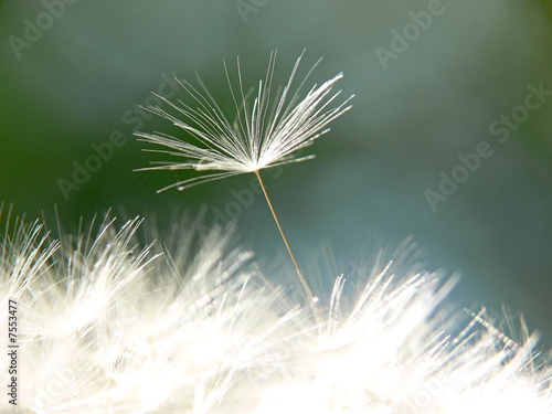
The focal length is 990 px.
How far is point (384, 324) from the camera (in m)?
0.051
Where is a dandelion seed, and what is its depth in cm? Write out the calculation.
Position in the image: (247, 133)
Edge pixels: (144, 168), (349, 108)
Apparent span = √((349 - 144)² + (168 - 108)²) = 214 px
Real span ≈ 1.2 cm
Distance from the camera = focal length · real span / apparent span = 990 · 1.2 / 214 = 5.6 cm
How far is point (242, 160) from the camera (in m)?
0.053
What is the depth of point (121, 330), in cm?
5.0
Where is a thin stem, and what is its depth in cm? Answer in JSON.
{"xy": [289, 251], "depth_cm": 4.4}
